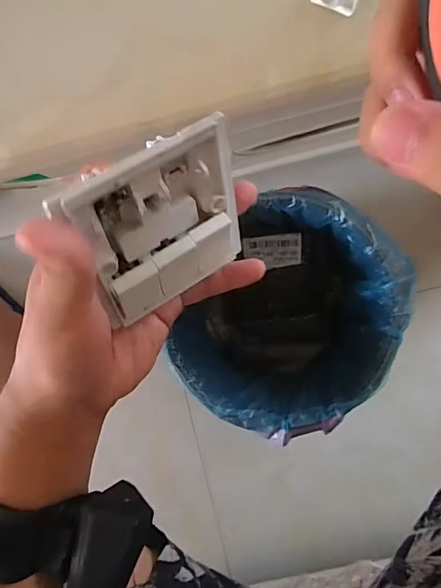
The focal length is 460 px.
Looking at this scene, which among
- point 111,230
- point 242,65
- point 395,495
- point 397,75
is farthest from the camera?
point 395,495

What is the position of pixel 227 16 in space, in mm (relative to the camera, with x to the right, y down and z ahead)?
(4, -175, 293)

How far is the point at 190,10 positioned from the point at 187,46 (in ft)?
0.069

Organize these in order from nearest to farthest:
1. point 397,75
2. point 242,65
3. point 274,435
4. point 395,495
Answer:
1. point 397,75
2. point 242,65
3. point 274,435
4. point 395,495

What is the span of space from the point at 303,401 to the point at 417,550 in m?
0.180

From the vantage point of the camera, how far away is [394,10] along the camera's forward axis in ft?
0.477

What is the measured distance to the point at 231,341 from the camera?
0.654 metres

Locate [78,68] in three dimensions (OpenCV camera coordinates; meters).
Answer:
(-0.096, -0.152, 0.313)

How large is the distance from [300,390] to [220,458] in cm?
30.9

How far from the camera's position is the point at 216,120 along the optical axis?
0.191m

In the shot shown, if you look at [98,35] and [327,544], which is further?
[327,544]

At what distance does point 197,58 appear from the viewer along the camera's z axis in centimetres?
30.4

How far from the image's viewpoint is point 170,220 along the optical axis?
0.710ft

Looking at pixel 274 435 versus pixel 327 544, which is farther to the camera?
pixel 327 544

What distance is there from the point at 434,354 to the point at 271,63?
2.256 ft

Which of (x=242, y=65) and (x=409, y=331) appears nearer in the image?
(x=242, y=65)

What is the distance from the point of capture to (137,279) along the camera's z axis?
0.694 feet

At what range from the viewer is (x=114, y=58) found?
310 millimetres

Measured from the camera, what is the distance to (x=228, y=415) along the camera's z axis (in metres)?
0.501

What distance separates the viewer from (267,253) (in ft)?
1.963

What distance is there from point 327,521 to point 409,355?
1.072 feet

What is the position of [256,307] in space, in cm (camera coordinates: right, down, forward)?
(5.1, 1.9, 65.2)

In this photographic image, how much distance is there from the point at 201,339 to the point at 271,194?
249 mm
